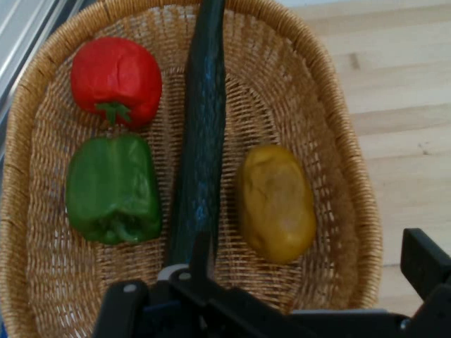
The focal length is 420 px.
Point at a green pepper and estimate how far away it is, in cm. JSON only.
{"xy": [112, 191], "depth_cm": 31.4}
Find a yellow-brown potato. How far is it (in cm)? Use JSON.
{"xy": [277, 205], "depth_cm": 30.8}
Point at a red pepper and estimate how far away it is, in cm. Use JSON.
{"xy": [116, 77], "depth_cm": 35.8}
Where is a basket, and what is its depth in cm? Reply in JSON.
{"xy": [352, 177], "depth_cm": 30.8}
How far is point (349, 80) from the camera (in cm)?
42.3
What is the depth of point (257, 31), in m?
0.40
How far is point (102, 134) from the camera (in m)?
0.41
